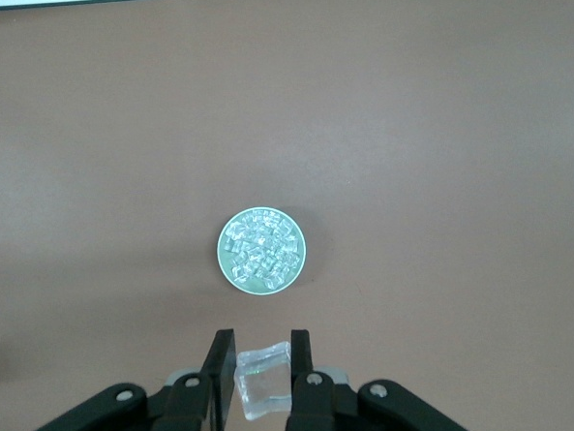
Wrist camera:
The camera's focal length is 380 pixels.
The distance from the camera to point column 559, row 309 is 64.1 cm.
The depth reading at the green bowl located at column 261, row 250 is 59.4 cm.
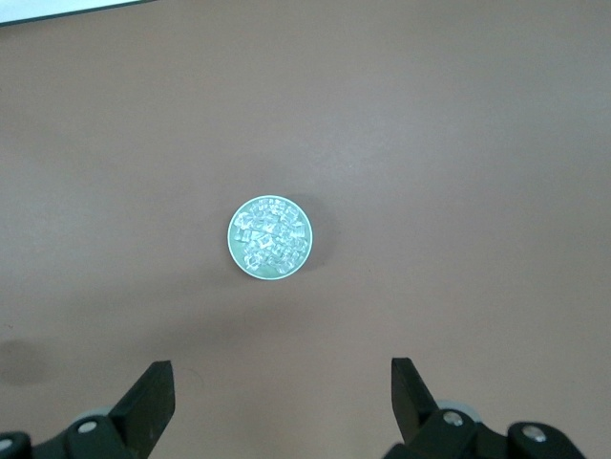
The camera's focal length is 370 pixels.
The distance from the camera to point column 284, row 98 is 62.0 cm.
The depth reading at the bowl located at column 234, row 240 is 59.7 cm.
